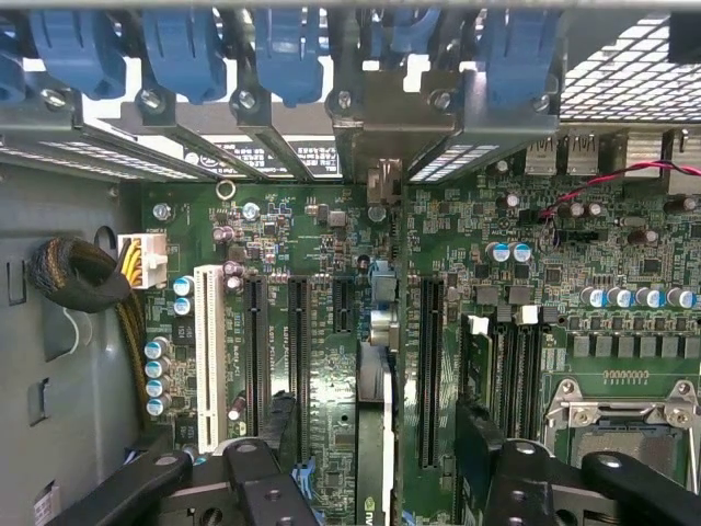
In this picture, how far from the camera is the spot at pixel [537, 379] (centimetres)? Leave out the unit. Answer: 20.2
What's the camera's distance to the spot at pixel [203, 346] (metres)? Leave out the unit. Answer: 0.193
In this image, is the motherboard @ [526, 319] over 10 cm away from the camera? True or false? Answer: True
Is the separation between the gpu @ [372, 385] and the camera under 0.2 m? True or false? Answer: True
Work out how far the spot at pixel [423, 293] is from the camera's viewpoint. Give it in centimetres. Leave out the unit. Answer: 20.0
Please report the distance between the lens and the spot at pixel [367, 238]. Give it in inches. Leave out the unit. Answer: 7.9
